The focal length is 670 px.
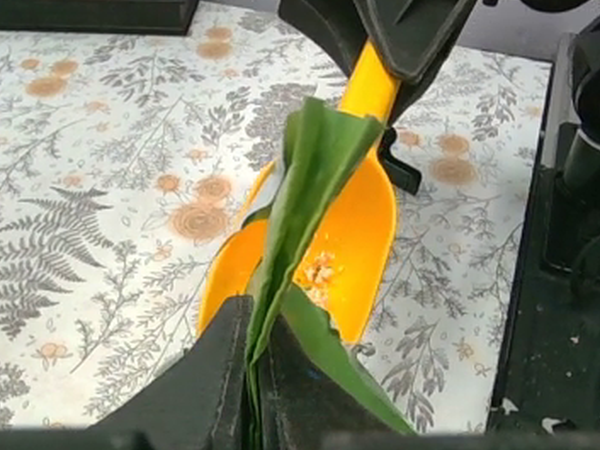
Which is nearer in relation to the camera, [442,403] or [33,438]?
[33,438]

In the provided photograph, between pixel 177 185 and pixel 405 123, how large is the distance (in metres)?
0.224

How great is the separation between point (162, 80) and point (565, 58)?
1.422 ft

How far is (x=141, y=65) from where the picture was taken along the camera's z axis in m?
0.696

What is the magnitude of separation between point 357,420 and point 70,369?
366 millimetres

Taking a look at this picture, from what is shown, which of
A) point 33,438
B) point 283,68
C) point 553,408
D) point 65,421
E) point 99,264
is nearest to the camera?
point 33,438

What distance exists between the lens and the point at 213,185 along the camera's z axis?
1.806 feet

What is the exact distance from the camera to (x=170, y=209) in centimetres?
52.5

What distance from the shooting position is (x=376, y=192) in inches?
10.45

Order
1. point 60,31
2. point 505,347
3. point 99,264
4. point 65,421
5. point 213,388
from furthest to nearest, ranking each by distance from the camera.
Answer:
point 60,31
point 99,264
point 505,347
point 65,421
point 213,388

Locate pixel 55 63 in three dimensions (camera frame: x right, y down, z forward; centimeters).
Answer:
(-26.0, -17.1, 69.4)

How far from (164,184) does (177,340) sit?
0.544ft

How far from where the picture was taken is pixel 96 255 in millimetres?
485

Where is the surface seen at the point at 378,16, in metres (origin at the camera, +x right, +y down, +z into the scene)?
(0.037, -0.099, 0.321)

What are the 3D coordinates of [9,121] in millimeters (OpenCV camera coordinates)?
(-273, -97, 610)

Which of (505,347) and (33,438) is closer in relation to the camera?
(33,438)

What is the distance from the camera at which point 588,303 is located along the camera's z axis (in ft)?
1.550

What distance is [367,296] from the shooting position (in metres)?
0.252

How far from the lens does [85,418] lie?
38.3cm

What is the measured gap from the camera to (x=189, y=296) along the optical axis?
0.458 meters

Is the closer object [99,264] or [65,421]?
[65,421]

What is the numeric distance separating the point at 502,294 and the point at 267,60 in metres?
0.374

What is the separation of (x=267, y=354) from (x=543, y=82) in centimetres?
66.4
